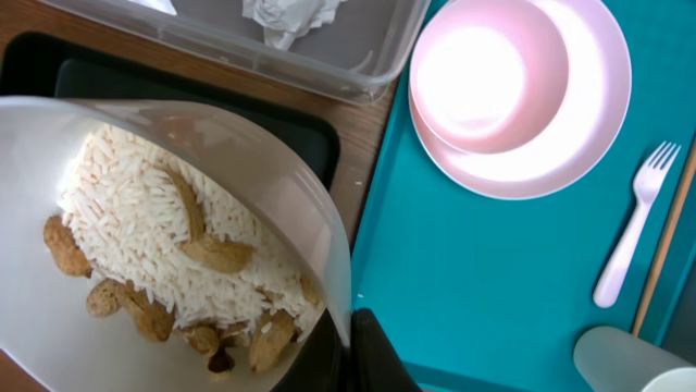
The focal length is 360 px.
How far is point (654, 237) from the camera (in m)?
0.329
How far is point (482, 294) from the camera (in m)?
0.336
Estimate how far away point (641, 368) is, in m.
0.271
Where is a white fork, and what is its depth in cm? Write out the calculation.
Position in the image: (654, 170)
Edge pixels: (597, 305), (666, 143)
Apparent span = √((666 - 597)² + (305 - 143)²) = 176 px
Physical span ≈ 16.0 cm
Depth = focal length × physical span / apparent span = 360 × 16.0 / 176 = 32.7 cm
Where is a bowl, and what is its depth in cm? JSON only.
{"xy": [489, 64], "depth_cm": 30.0}
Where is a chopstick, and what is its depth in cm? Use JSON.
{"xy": [672, 227], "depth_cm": 32.5}
